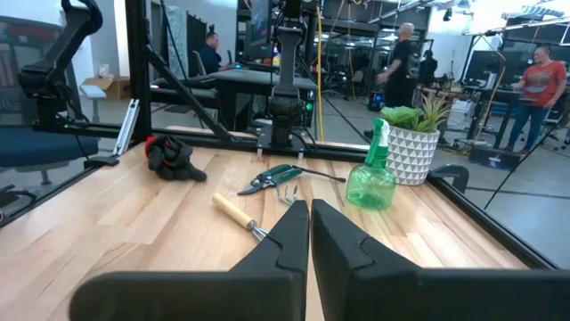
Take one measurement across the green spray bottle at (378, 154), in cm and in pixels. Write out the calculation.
True size ~ 15.3 cm
Edge pixels: (365, 208), (387, 124)
Size in the image = sqrt((387 - 365)**2 + (208 - 124)**2) = 87 px
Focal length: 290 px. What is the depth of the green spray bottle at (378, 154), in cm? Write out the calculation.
Depth = focal length * true size / size in the image = 290 * 15.3 / 87 = 51.0 cm
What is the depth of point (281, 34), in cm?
75.7
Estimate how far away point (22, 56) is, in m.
1.715
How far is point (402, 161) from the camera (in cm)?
64.0
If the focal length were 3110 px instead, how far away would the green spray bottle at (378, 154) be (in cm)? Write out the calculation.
Depth = focal length * true size / size in the image = 3110 * 15.3 / 87 = 546.9 cm
